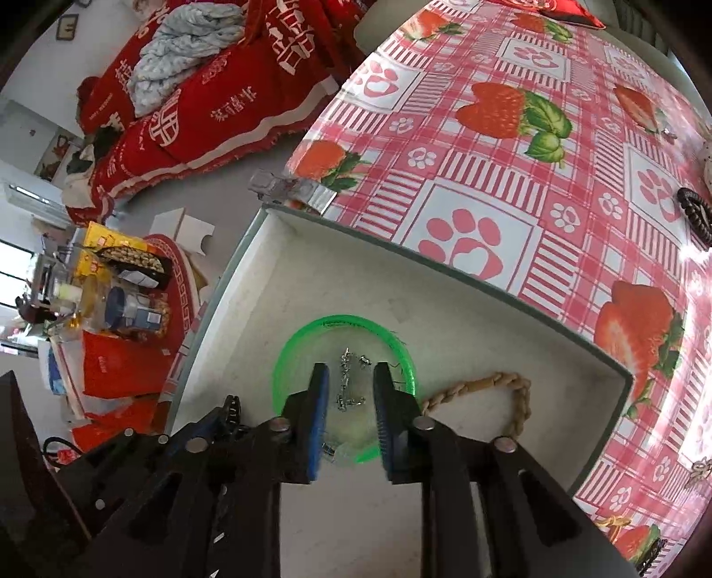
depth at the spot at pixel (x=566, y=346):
85 millimeters
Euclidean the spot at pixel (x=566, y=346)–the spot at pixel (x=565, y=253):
58 millimeters
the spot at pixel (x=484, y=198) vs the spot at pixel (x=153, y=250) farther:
the spot at pixel (x=153, y=250)
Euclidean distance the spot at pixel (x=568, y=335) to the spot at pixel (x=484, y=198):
91 millimeters
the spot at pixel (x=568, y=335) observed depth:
81 millimeters
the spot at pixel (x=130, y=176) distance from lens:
1062 millimeters
